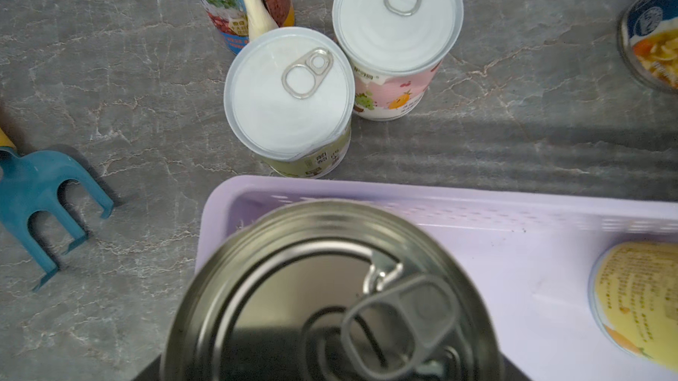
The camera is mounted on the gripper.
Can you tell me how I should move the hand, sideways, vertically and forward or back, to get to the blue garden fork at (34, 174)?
Left 23.1 cm; up 0.7 cm; forward 12.2 cm

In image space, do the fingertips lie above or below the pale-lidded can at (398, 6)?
Below

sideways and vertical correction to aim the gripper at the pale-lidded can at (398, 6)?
Right 4.3 cm; up 11.0 cm

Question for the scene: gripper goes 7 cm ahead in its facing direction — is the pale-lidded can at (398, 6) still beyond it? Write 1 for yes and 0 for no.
1

